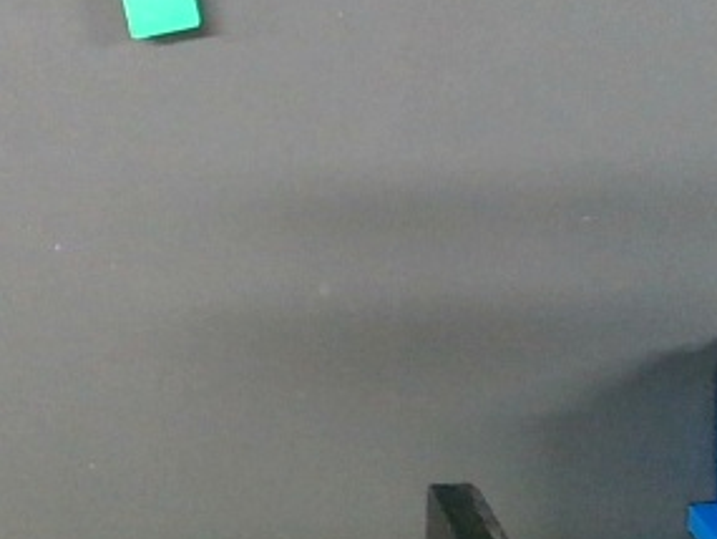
Estimate the true distance between the point at x=403, y=313 and the point at x=207, y=333. Use cm. Just the number.
11.7
Please tell me the depth of the point at x=552, y=26 as seen from the camera. Use cm. Just the number.
54.9
How far into the scene is the point at x=403, y=313, counting from the camera? Use cm. Just the number.
59.3
Straight-line distance, the point at x=137, y=374 to the point at x=683, y=114? Use cm. Just the number.
34.9
